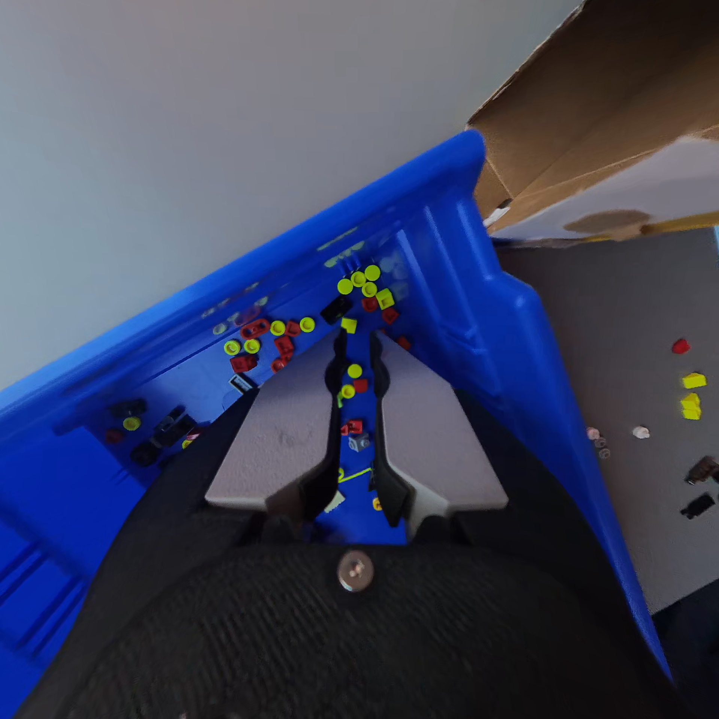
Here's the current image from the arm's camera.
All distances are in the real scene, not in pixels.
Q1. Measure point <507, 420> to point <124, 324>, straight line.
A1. 110 mm.

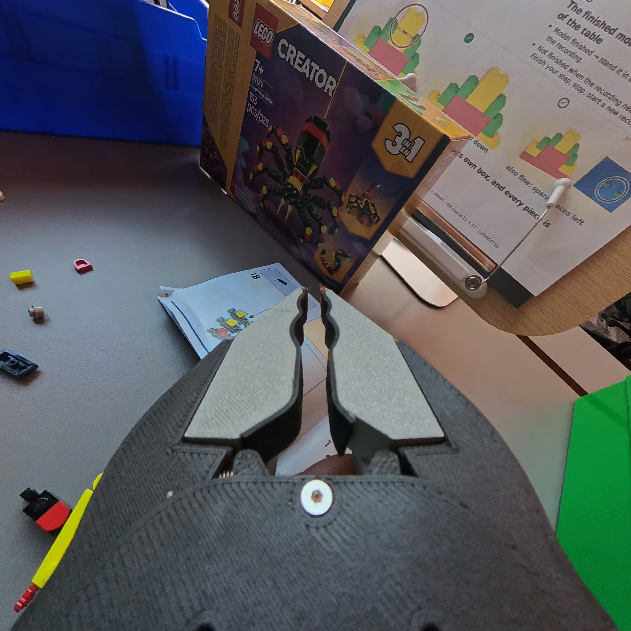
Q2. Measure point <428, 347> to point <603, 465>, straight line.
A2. 151 mm.

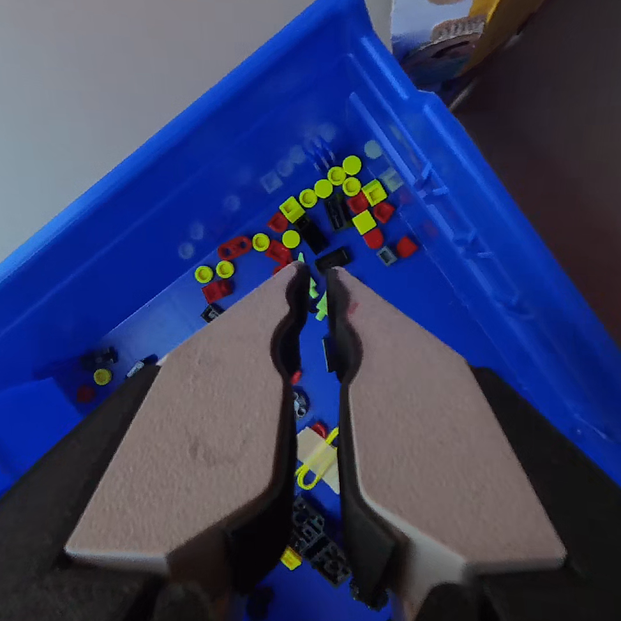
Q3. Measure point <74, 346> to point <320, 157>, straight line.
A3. 138 mm.

